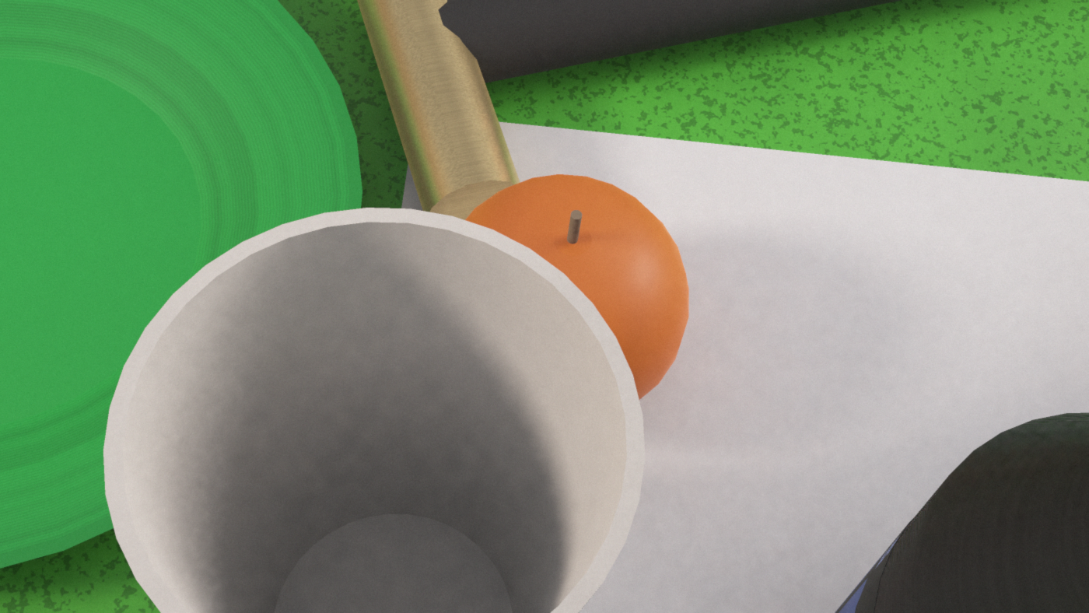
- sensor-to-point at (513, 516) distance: 31.1 centimetres.
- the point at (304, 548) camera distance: 33.1 centimetres.
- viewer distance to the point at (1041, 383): 37.3 centimetres.
